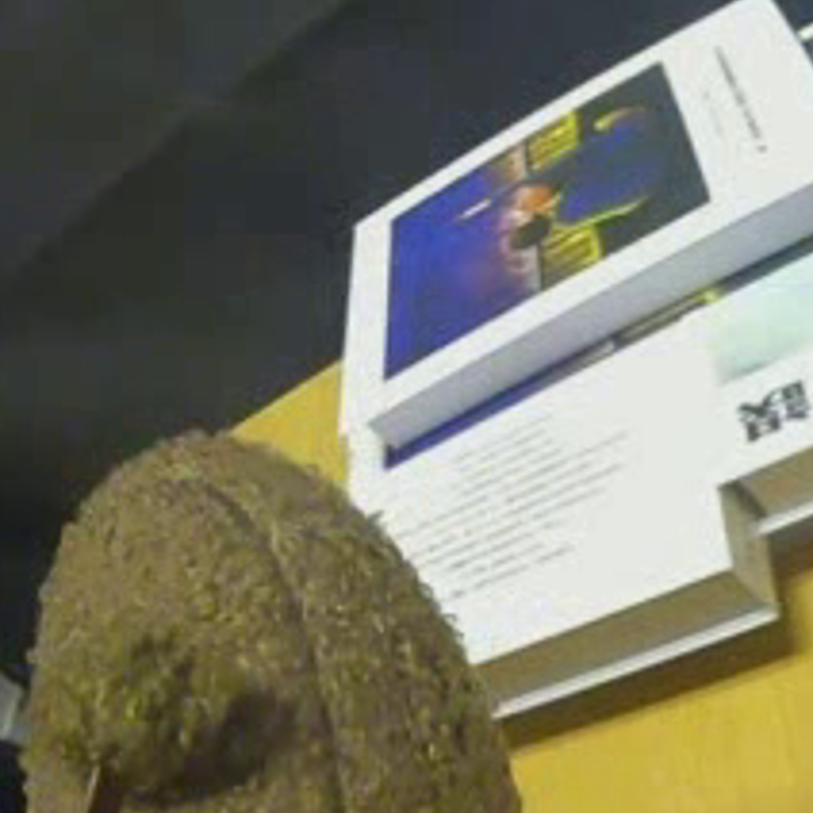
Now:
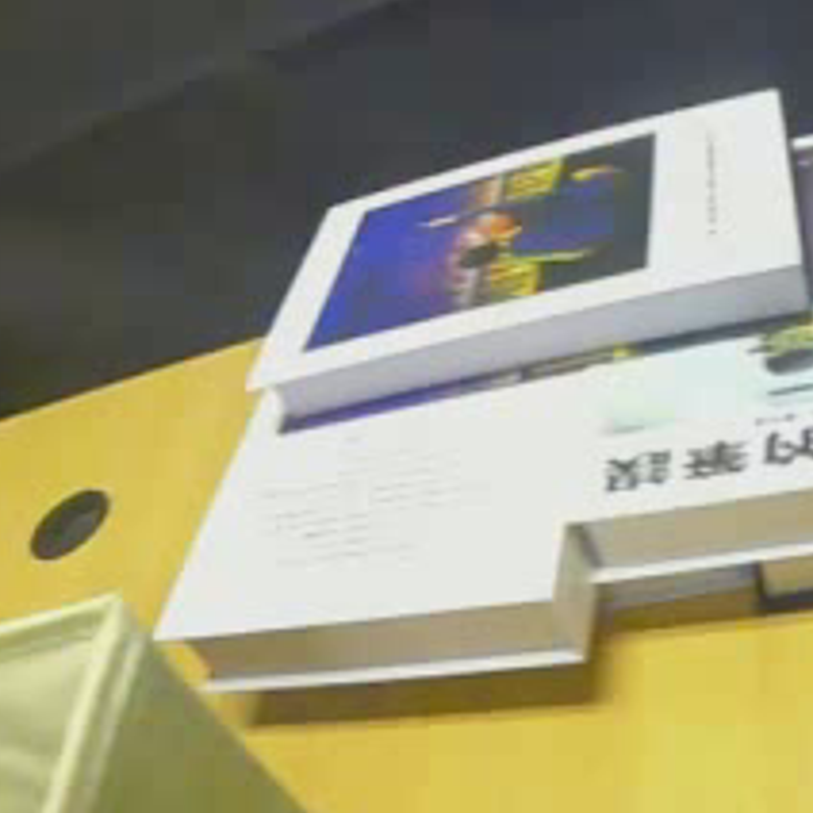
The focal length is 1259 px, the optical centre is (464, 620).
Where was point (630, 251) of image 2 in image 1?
[684, 188]
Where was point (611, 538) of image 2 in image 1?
[769, 486]
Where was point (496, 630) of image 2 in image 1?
[683, 610]
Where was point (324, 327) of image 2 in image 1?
[397, 348]
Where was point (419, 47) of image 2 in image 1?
[380, 44]
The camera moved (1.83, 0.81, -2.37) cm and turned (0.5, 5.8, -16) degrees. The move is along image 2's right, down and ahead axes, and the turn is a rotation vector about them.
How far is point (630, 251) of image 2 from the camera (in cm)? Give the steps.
Match in image 1: (684, 188)
Lens distortion: too large to triangulate
Depth by eye ≈ 47.6 cm
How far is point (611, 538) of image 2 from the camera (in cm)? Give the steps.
Match in image 1: (769, 486)
Lens distortion: too large to triangulate
Depth by eye ≈ 42.7 cm
